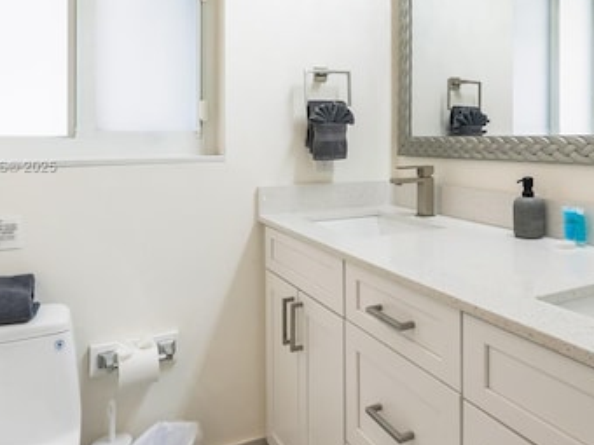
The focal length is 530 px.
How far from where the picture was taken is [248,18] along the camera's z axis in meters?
1.89

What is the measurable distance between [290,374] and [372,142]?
0.93 m

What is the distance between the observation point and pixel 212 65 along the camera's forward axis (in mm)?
1983

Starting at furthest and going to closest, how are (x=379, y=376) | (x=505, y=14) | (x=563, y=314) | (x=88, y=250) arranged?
1. (x=88, y=250)
2. (x=505, y=14)
3. (x=379, y=376)
4. (x=563, y=314)

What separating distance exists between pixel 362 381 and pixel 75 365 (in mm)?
851

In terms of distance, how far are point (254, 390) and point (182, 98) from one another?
1.10 meters

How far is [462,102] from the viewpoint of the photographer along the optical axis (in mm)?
1757

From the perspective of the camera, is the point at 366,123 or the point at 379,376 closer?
the point at 379,376

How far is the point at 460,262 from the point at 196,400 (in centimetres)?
119

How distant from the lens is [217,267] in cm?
196

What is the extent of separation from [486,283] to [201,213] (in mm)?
1165

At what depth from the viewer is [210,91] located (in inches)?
78.7

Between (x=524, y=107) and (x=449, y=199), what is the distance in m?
0.46

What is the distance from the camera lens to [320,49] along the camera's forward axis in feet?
6.53

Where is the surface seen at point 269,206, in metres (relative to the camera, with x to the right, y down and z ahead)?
(-0.09, -0.06, 1.98)

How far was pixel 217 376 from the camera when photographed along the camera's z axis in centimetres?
201

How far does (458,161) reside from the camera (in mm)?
1808

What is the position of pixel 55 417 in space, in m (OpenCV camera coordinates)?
(-0.62, 0.51, 1.61)

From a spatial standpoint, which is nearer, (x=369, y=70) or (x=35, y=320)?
(x=35, y=320)

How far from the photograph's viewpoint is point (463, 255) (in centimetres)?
126

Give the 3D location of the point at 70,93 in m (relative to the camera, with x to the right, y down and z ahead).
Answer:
(-0.73, -0.44, 1.88)

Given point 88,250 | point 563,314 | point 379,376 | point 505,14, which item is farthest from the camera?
point 88,250

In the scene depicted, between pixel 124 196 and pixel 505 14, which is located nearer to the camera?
pixel 505 14
